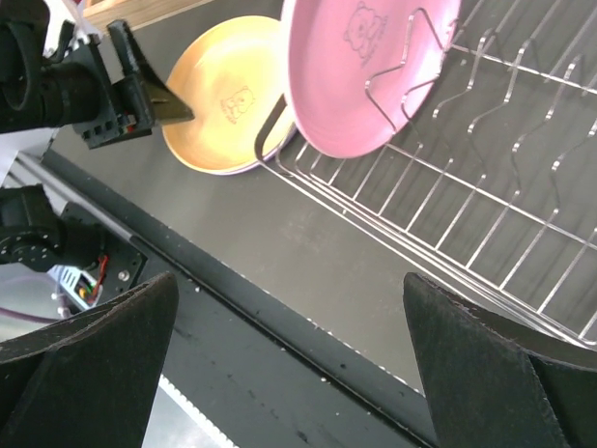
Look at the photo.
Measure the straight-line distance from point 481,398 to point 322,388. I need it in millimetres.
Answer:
310 millimetres
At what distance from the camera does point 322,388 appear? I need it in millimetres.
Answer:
371 millimetres
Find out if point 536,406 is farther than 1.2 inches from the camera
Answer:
yep
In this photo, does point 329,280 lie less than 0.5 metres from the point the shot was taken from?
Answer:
yep
